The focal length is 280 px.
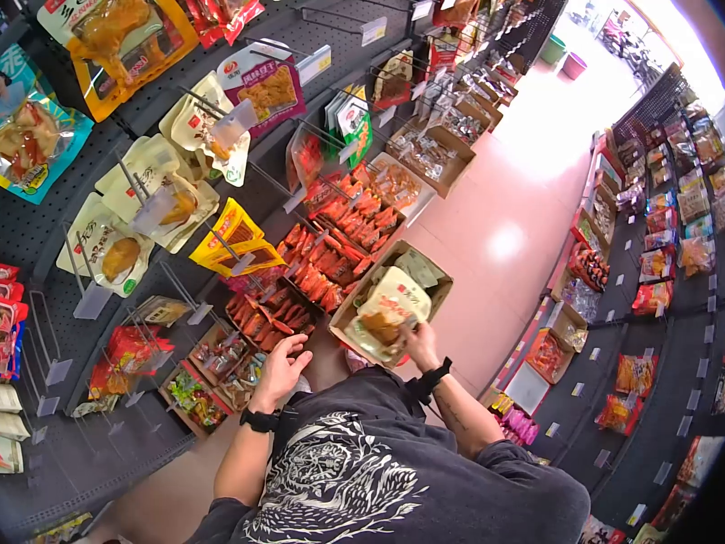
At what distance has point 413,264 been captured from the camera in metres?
0.91

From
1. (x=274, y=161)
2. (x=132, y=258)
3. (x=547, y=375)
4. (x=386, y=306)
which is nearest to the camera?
(x=132, y=258)

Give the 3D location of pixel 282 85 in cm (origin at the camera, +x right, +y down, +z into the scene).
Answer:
(-15.5, -38.0, 45.7)

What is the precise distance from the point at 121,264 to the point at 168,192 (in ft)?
0.61

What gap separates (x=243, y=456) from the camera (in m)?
0.36

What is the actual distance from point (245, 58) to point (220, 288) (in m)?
0.95

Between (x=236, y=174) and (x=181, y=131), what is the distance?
15.3 centimetres

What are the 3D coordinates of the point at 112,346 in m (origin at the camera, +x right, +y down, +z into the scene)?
(-0.612, 0.194, 0.463)

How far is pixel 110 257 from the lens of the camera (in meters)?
0.35

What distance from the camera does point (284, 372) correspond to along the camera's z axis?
43.5cm

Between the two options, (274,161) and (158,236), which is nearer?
(158,236)

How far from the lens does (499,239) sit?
1.75 metres

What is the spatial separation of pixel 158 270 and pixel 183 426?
89.1 centimetres

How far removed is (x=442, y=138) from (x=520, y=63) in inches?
55.18

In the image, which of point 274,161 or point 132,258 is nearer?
point 132,258

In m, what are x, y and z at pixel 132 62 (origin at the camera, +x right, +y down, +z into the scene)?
(-0.285, -0.270, 0.181)

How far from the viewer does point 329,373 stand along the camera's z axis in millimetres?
1327

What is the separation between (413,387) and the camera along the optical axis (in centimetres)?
55.3

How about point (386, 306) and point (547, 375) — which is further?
point (547, 375)

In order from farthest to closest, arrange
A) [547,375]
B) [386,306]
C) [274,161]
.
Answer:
[547,375] → [274,161] → [386,306]

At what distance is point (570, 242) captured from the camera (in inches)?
55.79

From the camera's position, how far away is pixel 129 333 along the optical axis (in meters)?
0.55

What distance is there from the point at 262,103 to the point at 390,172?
1010mm
